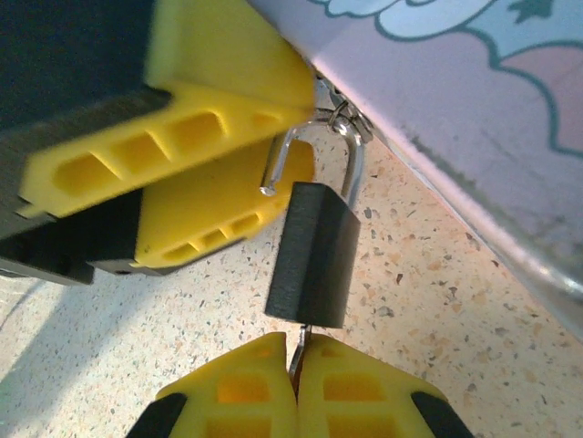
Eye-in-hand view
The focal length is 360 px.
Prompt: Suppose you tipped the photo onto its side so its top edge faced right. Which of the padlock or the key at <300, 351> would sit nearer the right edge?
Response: The padlock

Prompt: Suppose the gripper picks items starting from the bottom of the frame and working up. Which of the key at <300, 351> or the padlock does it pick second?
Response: The padlock

